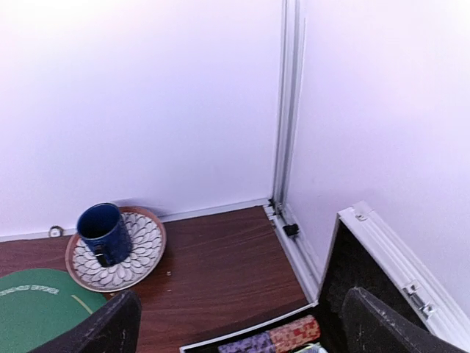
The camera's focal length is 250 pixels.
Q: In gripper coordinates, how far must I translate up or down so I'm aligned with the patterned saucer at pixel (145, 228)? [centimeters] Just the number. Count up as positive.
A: -20.1
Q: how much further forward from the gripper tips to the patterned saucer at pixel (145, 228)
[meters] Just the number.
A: 0.326
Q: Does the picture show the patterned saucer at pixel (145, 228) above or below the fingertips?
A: above
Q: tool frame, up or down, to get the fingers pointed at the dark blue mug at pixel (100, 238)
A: down
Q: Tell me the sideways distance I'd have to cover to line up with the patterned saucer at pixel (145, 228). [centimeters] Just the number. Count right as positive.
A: -19.0
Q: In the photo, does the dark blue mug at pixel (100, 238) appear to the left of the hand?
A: yep
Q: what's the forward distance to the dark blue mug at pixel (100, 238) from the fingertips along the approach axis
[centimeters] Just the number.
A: 21.2
